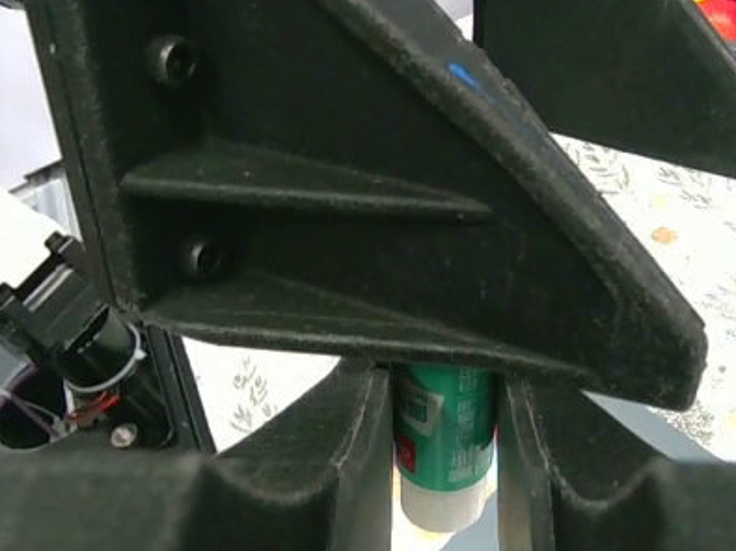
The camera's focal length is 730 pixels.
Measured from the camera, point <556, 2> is 0.16 metres away.
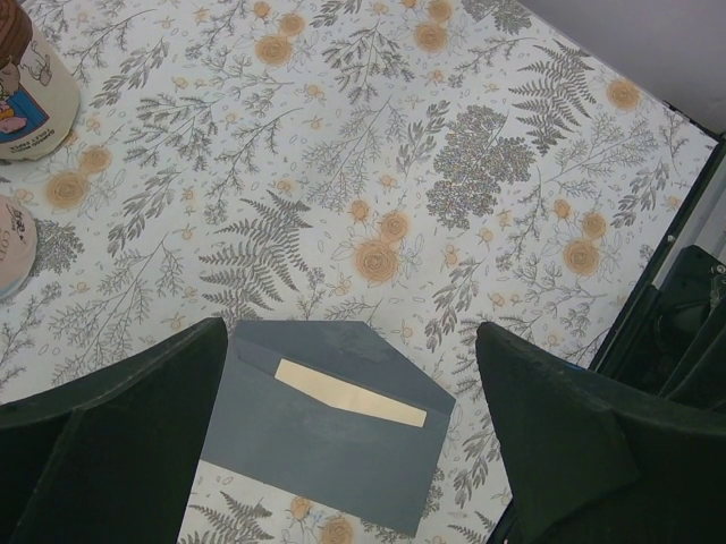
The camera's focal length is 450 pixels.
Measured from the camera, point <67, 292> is 0.41 metres away.
